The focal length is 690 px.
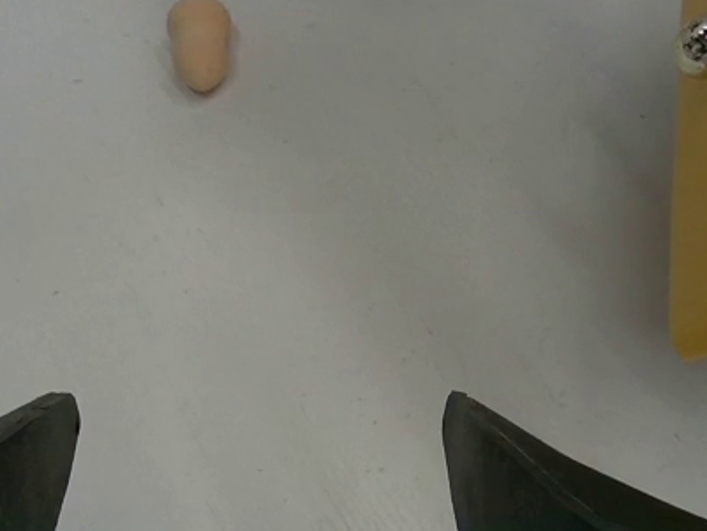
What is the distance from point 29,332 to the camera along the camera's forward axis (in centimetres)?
35.4

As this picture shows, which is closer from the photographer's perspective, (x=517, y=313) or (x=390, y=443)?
(x=390, y=443)

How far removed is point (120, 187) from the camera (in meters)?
0.40

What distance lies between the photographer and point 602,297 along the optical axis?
383mm

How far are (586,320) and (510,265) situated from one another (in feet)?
0.16

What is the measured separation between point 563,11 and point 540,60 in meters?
0.04

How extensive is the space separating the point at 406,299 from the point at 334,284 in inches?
1.56

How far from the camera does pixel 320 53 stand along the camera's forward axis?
0.45 m

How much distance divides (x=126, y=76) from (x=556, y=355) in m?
0.30

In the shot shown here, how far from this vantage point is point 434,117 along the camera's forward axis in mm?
430

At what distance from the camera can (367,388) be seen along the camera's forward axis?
352mm

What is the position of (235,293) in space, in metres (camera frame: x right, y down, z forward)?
(-0.064, 0.016, 0.371)

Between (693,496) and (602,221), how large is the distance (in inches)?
6.01

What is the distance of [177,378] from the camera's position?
1.142 ft

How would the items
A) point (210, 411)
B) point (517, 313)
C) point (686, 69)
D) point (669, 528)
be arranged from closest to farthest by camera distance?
point (669, 528) → point (686, 69) → point (210, 411) → point (517, 313)

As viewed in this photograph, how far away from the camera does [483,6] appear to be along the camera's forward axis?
471 mm

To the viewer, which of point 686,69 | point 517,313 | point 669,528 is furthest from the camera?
point 517,313

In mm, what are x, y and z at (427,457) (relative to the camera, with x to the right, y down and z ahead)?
(36, 95, 338)

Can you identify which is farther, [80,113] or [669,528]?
[80,113]

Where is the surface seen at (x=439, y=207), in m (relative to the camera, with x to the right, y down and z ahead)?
(0.048, -0.032, 0.402)

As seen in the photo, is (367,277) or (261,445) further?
(367,277)

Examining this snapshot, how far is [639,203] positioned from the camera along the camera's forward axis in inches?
16.14

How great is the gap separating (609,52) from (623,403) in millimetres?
226
